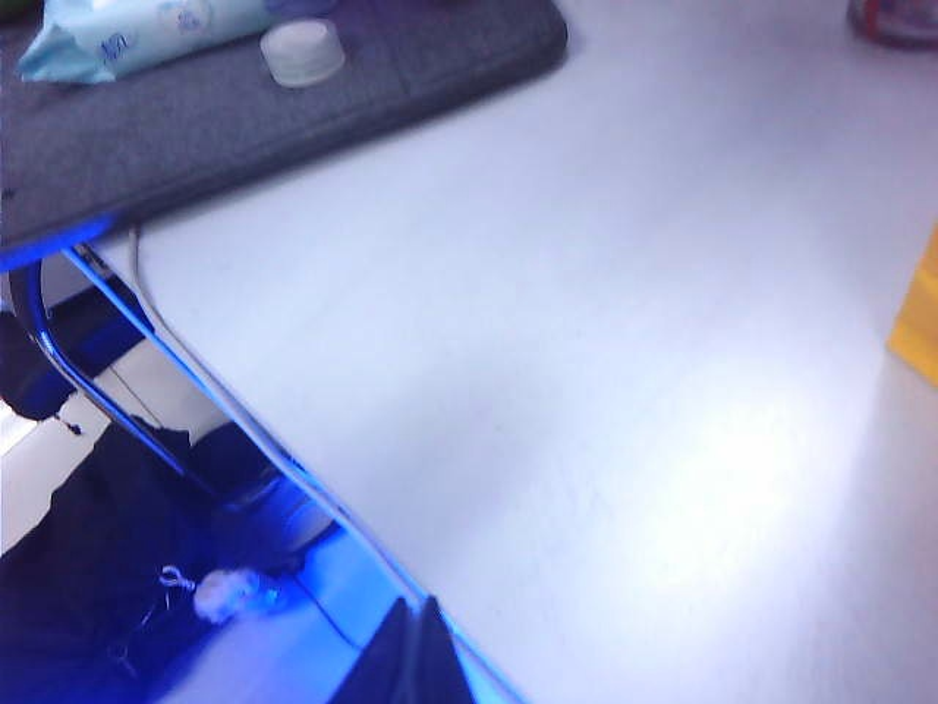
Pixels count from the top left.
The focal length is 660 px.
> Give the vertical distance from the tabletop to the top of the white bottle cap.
It reaches 1.8 in.
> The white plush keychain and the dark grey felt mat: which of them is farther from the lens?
The more distant is the white plush keychain.
